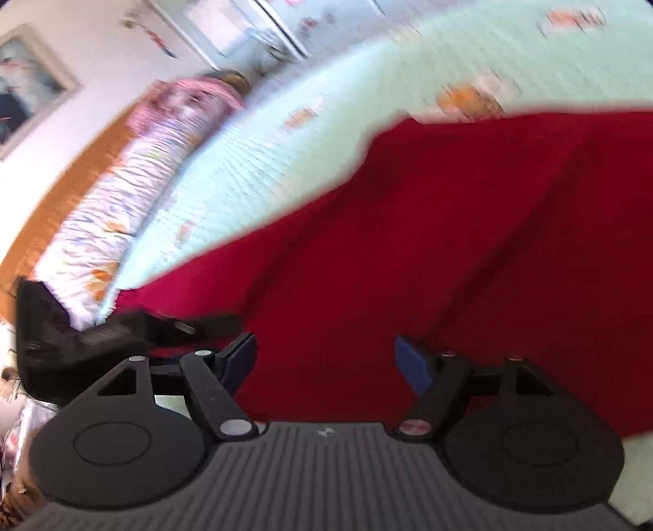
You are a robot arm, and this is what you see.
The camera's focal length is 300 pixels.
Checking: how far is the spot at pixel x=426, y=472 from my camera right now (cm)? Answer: 4.4cm
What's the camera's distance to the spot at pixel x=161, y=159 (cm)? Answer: 97.6cm
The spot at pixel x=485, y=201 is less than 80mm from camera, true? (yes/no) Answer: No
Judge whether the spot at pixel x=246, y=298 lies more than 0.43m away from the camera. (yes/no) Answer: No
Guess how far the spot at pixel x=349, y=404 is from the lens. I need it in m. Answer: 0.144m
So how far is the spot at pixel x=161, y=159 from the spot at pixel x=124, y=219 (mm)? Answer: 287mm
